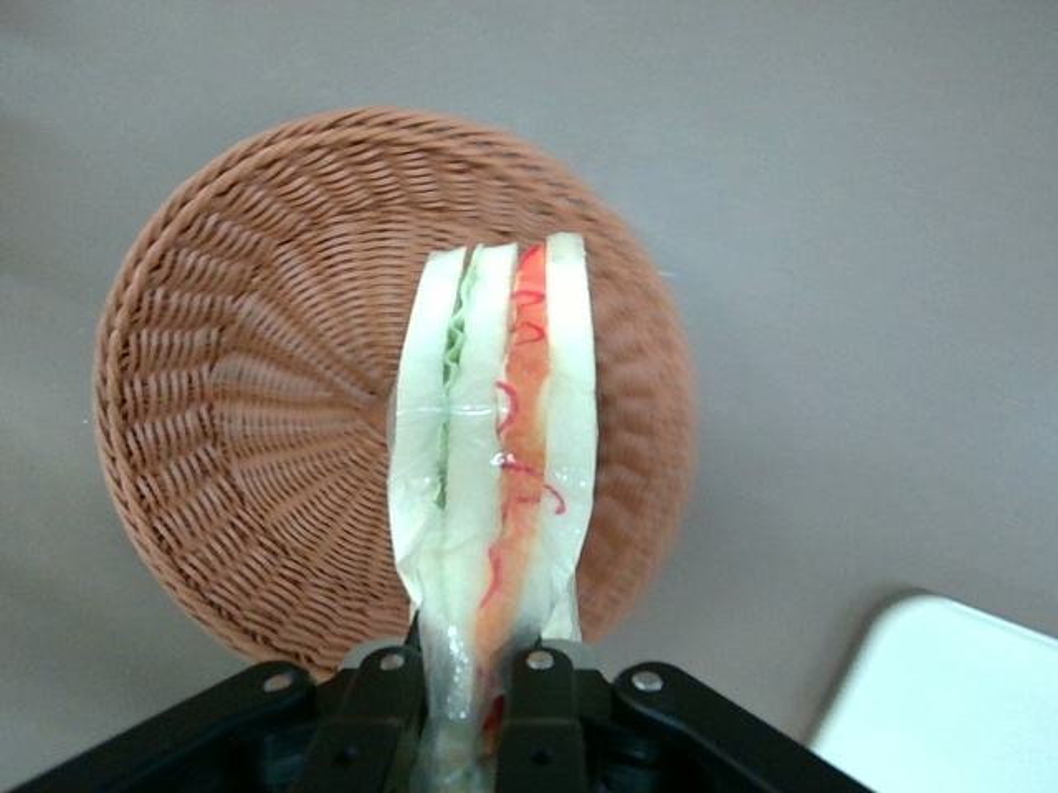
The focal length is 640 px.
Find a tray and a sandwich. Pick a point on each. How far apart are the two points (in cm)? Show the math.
Tray: at (949, 702), depth: about 37.4 cm
Sandwich: at (496, 479), depth: about 14.1 cm
Offset in the image plane: about 29.8 cm
Depth offset = 37.4 - 14.1 = 23.3 cm
Distance = sqrt(offset in the image plane^2 + depth offset^2) = sqrt(29.8^2 + 23.3^2) = 37.8 cm
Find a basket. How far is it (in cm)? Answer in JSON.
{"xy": [232, 415], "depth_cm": 35.4}
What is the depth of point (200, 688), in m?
0.399
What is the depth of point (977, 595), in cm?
36.5
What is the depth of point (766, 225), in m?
0.337
